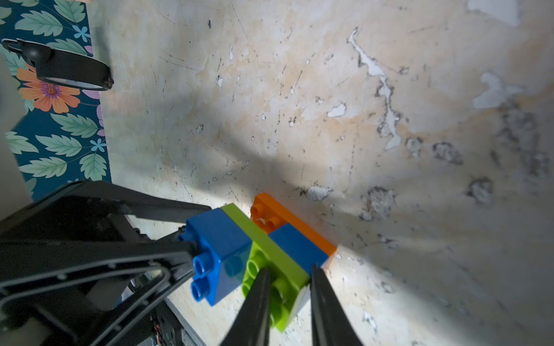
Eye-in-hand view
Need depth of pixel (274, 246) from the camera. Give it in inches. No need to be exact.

4

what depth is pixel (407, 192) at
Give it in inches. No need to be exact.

3

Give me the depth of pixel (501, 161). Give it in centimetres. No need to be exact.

7

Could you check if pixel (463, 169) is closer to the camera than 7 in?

Yes

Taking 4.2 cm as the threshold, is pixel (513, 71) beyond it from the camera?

Yes

